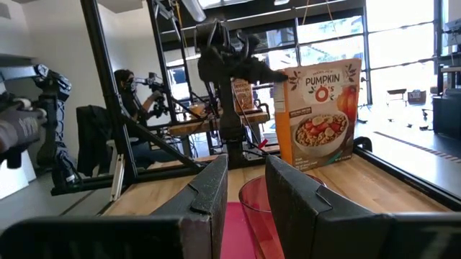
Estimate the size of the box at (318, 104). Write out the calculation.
Real size ~ 27.4 cm
Edge pixels: (316, 65), (323, 165)
Size in the image = sqrt((323 - 316)**2 + (165 - 65)**2) = 100 px
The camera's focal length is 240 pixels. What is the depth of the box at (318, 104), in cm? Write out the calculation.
Depth = focal length * real size / size in the image = 240 * 27.4 / 100 = 65.8 cm
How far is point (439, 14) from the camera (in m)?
3.500
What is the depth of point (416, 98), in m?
3.813
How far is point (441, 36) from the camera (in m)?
3.513
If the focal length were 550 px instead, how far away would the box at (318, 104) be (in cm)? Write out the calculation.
Depth = focal length * real size / size in the image = 550 * 27.4 / 100 = 150.7 cm
